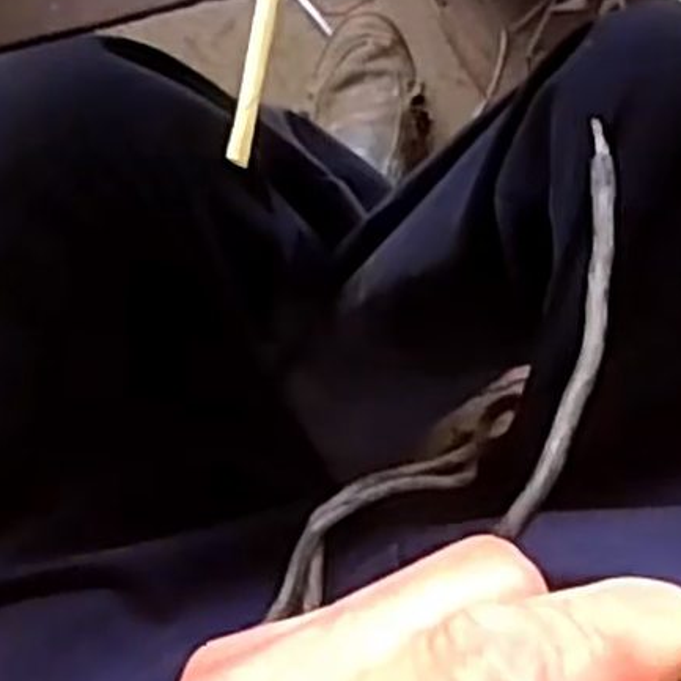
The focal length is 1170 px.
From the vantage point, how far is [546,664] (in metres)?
0.16

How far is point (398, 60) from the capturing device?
0.92 m

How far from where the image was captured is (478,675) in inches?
6.37

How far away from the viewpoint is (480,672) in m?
0.16

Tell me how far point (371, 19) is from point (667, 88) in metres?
0.47

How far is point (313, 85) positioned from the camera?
0.94 m

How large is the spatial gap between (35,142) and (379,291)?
255 mm

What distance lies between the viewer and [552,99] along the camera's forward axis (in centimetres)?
54.3

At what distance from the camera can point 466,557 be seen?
18.9cm

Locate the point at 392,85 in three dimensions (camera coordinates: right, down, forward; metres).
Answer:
(0.041, -0.203, 0.920)

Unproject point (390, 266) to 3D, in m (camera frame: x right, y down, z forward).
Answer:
(0.027, -0.042, 0.652)

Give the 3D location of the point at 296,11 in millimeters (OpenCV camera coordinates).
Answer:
(-37, -278, 967)

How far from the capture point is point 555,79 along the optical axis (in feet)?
1.78

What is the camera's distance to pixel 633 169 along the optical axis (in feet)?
1.62
